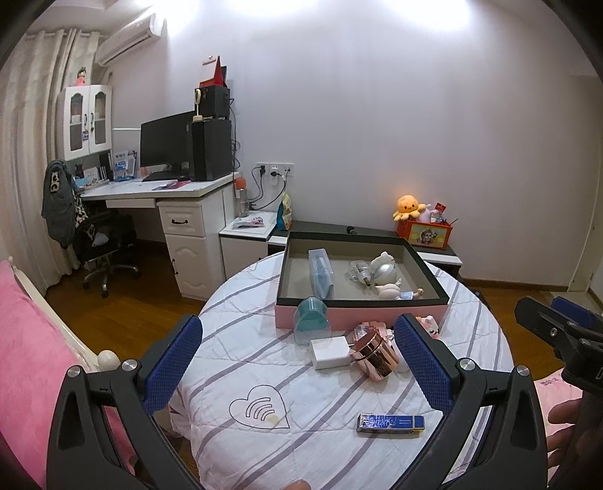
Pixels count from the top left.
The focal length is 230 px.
the spot at pixel (484, 250) z distance from camera	55.4 inches
the spot at pixel (158, 262) depth estimate	68.7 inches
the spot at pixel (390, 182) farther than the spot at pixel (315, 417) by	45.8 inches
estimated depth of the spot at pixel (193, 244)	47.0 inches
the spot at pixel (207, 160) z distance from camera	46.7 inches
the spot at pixel (390, 182) / the spot at pixel (193, 244) distance	49.3 inches
the spot at pixel (288, 385) depth (from camera)	9.7 inches
